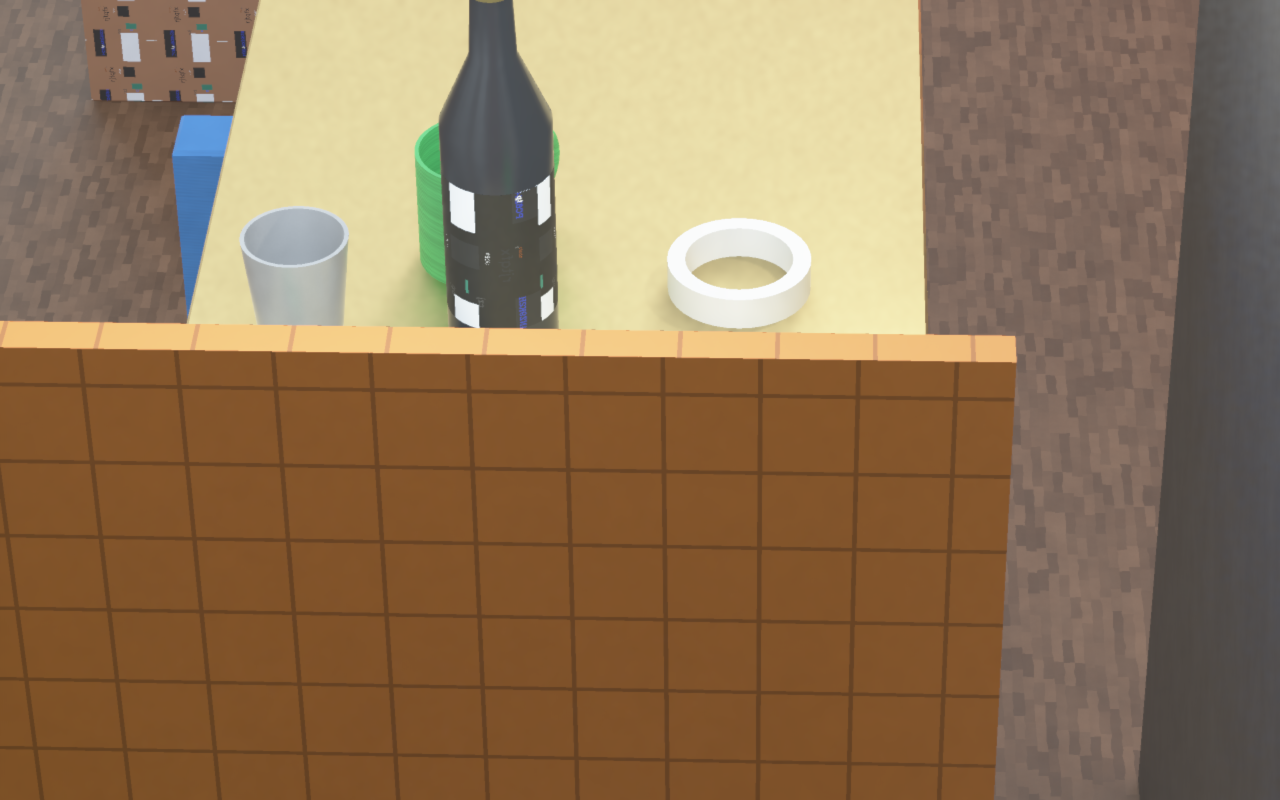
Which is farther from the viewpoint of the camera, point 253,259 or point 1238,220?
point 1238,220

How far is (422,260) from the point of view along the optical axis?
293.2 cm

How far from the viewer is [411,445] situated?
1.867 meters

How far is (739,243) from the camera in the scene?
2934 mm

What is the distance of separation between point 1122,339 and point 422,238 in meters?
1.688

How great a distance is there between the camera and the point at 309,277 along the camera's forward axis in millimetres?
2752

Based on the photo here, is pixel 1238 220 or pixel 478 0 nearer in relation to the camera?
pixel 478 0

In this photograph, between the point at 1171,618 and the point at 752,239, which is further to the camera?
the point at 1171,618

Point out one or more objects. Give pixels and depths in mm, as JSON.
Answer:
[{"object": "cup", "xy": [296, 266], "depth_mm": 2744}]

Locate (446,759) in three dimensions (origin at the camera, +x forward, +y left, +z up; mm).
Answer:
(1978, 92, -172)

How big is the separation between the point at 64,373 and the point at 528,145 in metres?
0.904

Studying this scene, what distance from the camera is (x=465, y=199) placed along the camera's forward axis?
274.6 cm

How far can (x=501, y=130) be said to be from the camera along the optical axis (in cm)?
271.3

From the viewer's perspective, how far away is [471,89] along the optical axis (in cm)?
271.1

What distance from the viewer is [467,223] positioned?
2757mm

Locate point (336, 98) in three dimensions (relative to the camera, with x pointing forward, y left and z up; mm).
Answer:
(3115, 228, 227)

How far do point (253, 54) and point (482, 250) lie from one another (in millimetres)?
475

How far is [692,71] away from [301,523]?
129.6 cm
